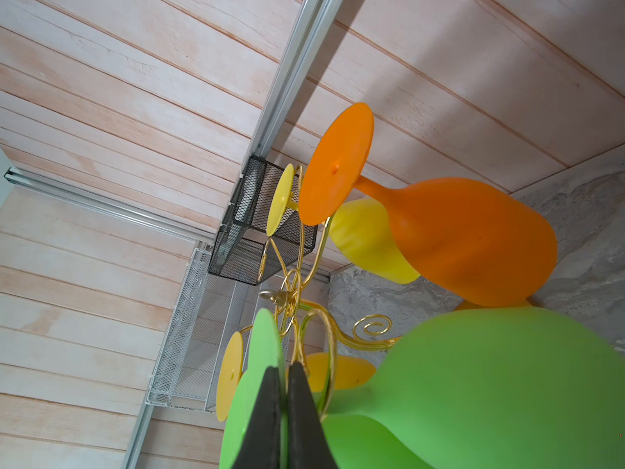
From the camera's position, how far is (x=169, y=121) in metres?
0.42

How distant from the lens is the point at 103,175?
0.58 m

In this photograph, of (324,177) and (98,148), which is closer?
(324,177)

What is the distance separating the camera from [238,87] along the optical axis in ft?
1.19

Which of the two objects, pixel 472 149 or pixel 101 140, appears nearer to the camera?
pixel 472 149

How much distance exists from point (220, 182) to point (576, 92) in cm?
54.1

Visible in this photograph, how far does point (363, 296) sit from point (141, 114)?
60.8 centimetres

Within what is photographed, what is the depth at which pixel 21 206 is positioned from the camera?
1.923 ft

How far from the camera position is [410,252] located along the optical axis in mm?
207

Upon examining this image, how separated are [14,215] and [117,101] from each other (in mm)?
498

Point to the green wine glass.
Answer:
[487, 385]

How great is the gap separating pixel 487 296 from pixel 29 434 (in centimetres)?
87.1

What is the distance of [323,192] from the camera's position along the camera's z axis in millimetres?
175

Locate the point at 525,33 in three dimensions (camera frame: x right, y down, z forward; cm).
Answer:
(20.2, -18.0, 27.8)

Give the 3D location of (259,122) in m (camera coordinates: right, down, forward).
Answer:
(-0.076, -0.145, 0.354)

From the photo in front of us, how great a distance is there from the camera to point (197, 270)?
0.68m

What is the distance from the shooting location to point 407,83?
331 millimetres
